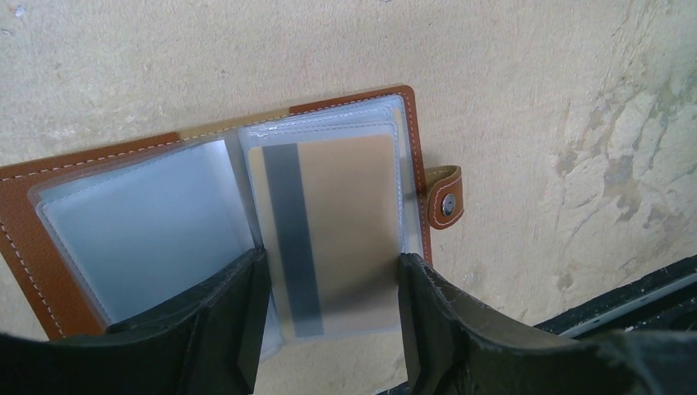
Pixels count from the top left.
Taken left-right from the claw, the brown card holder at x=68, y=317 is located 10.5 centimetres left.
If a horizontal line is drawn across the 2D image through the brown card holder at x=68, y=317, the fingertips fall above it.
